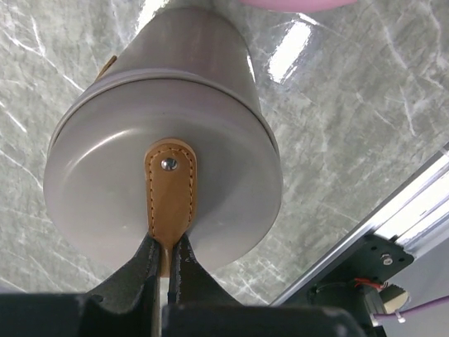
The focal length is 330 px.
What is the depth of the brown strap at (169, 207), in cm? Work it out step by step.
True size ≈ 1.9 cm
Endpoints: (147, 207), (195, 207)
Size in pixels = 195 − 147 = 48 px
Depth = focal length × true size ÷ size in pixels = 330 × 1.9 ÷ 48 = 13.1 cm
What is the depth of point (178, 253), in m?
0.114
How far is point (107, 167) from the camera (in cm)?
12.4
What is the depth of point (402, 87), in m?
0.261
